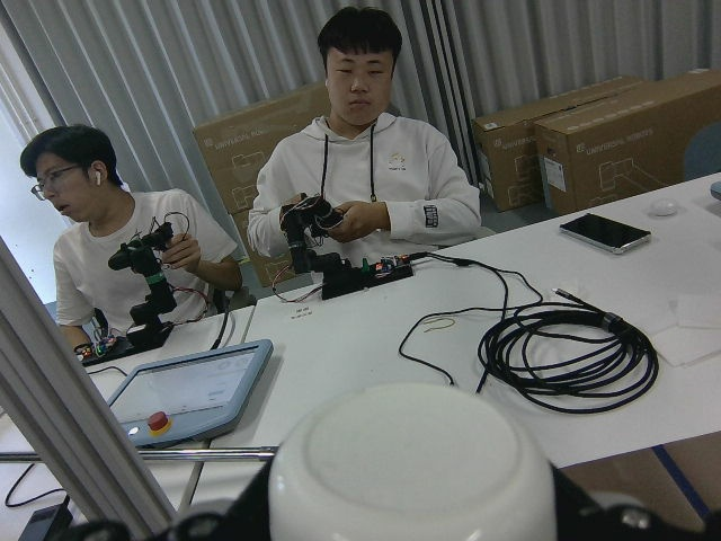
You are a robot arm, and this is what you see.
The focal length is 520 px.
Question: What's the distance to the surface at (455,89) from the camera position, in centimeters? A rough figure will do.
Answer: About 311 centimeters from the camera.

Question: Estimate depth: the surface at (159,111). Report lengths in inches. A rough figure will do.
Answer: It's roughly 122 inches from the lens.

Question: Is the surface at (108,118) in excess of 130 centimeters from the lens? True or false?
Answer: True

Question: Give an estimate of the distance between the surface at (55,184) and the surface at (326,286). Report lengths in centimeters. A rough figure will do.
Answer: Around 72 centimeters, point to point.

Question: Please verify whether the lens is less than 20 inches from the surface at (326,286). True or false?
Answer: False

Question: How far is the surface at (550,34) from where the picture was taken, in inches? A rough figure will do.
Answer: Depth: 120 inches.

